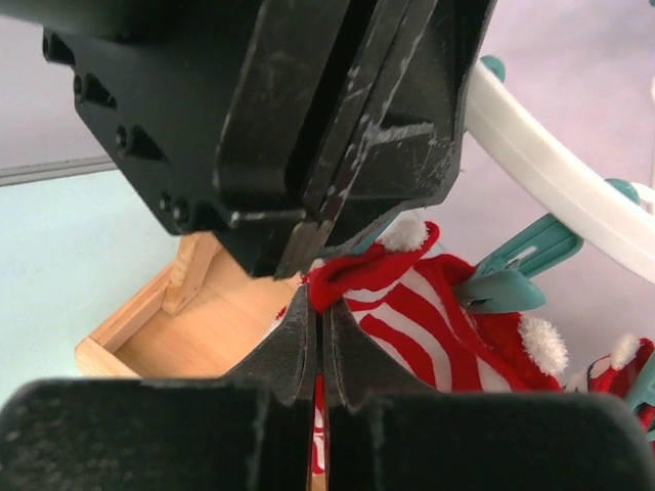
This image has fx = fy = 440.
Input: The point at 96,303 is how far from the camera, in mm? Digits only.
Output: 457
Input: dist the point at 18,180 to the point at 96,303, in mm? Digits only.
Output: 193
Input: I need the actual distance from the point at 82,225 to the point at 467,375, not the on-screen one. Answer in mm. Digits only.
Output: 477
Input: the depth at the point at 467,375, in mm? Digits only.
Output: 166
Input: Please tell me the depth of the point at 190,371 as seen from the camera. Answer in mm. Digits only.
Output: 450
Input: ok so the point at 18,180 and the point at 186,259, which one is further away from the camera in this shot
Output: point at 18,180
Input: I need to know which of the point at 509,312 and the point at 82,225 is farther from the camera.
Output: point at 82,225
